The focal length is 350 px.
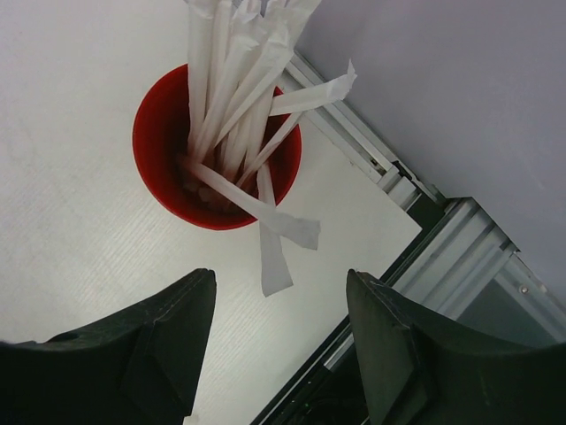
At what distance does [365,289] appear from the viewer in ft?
0.366

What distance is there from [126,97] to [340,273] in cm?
28.8

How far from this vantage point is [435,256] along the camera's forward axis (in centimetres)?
41.0

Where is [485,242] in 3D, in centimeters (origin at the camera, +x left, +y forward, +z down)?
(-24.7, 41.7, 3.7)

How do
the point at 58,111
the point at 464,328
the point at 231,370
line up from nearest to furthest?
1. the point at 464,328
2. the point at 58,111
3. the point at 231,370

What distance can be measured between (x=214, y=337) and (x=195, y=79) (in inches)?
10.68

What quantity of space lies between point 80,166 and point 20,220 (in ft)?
0.256

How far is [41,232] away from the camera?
34.2cm

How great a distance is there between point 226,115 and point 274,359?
0.278m

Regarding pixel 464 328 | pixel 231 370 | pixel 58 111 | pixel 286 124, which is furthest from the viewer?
pixel 231 370

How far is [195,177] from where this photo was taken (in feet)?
1.074

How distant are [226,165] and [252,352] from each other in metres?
0.220

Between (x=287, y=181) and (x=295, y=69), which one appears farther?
(x=295, y=69)

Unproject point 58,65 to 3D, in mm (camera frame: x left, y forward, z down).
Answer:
(215, 333, -142)

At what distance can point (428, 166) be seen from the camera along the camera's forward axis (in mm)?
395

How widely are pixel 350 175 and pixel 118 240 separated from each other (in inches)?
10.00

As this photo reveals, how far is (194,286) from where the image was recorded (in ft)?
0.367

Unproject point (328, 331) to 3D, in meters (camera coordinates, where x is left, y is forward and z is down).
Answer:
(-0.054, 0.392, 0.136)

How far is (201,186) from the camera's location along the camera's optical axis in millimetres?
334

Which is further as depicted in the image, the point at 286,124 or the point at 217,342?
the point at 217,342

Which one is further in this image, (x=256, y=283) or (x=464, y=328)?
(x=256, y=283)

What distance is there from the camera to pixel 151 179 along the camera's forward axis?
0.219m

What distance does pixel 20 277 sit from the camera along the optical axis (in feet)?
1.124
